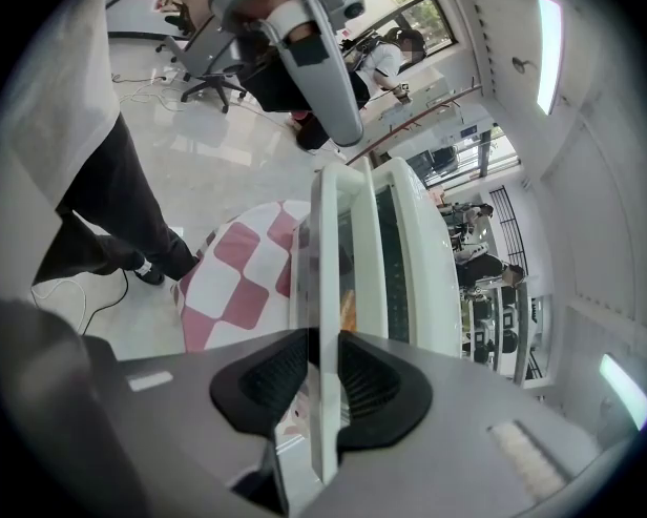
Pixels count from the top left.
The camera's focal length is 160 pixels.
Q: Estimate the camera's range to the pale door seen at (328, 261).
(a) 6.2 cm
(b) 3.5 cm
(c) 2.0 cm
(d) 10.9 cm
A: d
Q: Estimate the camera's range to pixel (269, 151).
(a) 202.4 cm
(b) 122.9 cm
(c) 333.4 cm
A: b
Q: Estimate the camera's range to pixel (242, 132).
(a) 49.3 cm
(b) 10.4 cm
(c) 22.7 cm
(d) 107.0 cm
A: d
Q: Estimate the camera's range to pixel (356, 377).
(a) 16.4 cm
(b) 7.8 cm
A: b
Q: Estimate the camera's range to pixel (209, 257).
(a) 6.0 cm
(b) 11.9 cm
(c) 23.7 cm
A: c
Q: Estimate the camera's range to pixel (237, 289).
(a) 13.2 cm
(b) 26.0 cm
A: b
